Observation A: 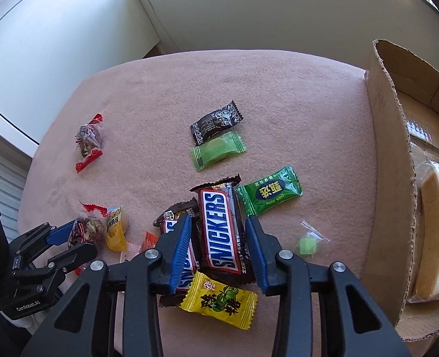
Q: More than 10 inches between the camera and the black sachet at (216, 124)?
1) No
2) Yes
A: 1) No
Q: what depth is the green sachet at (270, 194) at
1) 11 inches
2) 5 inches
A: 2) 5 inches
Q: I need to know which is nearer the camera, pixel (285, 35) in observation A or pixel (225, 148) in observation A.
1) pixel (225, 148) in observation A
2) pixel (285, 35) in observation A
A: 1) pixel (225, 148) in observation A
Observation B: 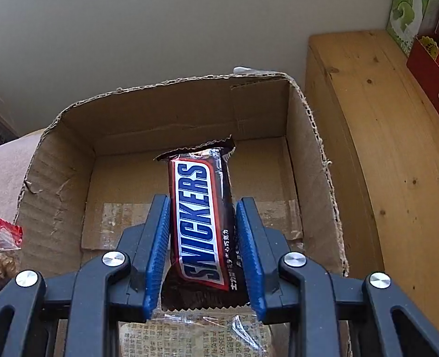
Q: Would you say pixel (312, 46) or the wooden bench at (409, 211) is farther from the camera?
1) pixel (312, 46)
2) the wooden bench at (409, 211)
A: 1) pixel (312, 46)
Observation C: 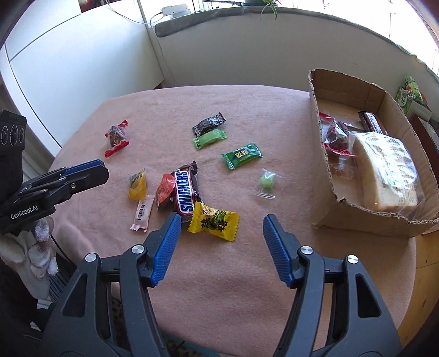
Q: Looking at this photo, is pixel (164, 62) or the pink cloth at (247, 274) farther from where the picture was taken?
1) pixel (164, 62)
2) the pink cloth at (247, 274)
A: 1) pixel (164, 62)
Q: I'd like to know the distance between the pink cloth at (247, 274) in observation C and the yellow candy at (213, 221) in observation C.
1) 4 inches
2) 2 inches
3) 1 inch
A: 2) 2 inches
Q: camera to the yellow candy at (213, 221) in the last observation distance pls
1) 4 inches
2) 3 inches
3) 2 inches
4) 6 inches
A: 4) 6 inches
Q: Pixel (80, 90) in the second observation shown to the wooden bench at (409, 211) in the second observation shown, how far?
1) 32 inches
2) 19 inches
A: 1) 32 inches
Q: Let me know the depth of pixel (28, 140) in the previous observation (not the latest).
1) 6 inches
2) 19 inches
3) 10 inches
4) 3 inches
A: 3) 10 inches
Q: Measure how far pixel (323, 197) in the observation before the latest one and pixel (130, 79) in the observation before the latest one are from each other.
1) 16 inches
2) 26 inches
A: 2) 26 inches
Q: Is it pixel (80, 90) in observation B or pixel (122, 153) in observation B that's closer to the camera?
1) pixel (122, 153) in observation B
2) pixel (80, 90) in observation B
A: 1) pixel (122, 153) in observation B
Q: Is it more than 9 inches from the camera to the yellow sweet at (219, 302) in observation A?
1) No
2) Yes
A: 1) No
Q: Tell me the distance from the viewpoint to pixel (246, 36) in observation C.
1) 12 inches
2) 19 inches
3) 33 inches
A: 2) 19 inches
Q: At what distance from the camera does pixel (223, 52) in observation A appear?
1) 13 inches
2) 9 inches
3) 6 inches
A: 2) 9 inches
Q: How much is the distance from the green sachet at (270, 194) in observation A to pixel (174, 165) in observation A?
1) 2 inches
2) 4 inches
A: 2) 4 inches
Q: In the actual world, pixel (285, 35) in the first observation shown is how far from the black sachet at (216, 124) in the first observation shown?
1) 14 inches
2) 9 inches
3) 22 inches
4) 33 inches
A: 3) 22 inches
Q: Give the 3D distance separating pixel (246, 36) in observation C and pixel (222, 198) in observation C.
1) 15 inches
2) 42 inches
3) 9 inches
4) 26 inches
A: 4) 26 inches
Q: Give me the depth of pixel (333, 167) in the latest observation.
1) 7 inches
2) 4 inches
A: 1) 7 inches
